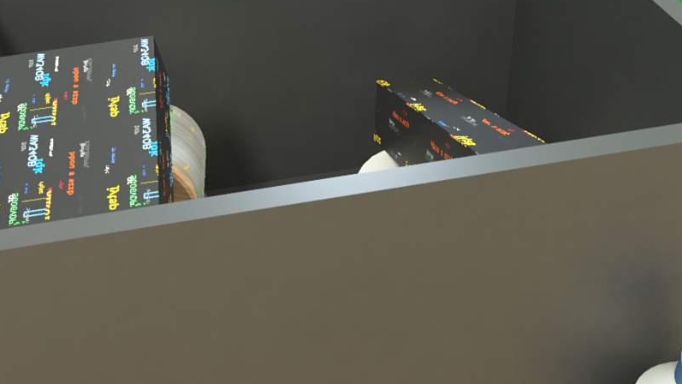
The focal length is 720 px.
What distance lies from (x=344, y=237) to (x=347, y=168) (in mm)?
351

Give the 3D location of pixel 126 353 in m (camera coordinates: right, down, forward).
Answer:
(-0.089, 0.067, 0.298)

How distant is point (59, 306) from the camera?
275 mm

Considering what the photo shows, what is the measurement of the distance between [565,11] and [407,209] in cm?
25.8

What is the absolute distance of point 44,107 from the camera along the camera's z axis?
1.289 ft

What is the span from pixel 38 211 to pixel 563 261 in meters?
0.25

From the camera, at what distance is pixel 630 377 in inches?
14.63

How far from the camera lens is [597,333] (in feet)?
1.12

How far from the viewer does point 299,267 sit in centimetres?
28.2

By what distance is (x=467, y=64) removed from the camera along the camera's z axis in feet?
1.90

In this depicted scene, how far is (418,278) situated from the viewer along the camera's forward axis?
297 mm

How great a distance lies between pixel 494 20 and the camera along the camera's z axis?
55.6cm

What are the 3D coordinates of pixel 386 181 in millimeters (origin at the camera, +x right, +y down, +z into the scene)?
(17, -4, 268)

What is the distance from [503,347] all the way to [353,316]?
8.0 centimetres

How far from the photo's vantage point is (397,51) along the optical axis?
56.0 cm

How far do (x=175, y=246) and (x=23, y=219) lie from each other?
13.1 cm

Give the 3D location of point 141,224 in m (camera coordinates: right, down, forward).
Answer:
(-0.071, 0.012, 0.259)

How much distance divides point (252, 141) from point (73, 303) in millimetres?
328
